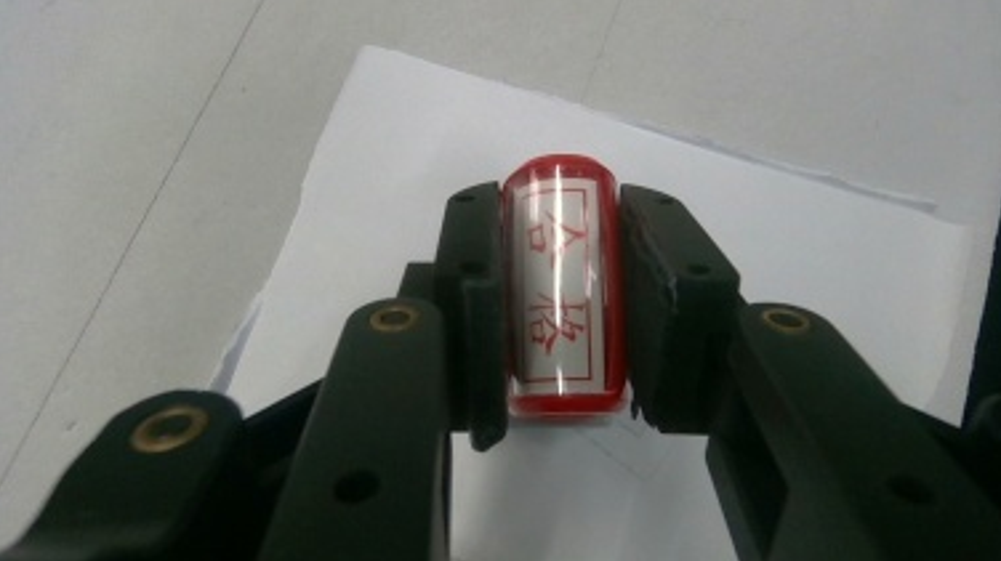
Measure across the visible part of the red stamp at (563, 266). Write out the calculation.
True size ≈ 4.8 cm
Opposite edges: (560, 155), (568, 415)
Size in pixels = sqrt((568 - 560)^2 + (415 - 155)^2) = 260 px
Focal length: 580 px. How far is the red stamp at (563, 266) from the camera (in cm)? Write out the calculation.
Depth = focal length * true size / size in pixels = 580 * 4.8 / 260 = 10.7 cm
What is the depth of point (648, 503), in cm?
12.6
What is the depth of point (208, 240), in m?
0.142
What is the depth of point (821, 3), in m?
0.158
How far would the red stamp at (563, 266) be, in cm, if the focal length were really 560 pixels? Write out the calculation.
Depth = focal length * true size / size in pixels = 560 * 4.8 / 260 = 10.3 cm
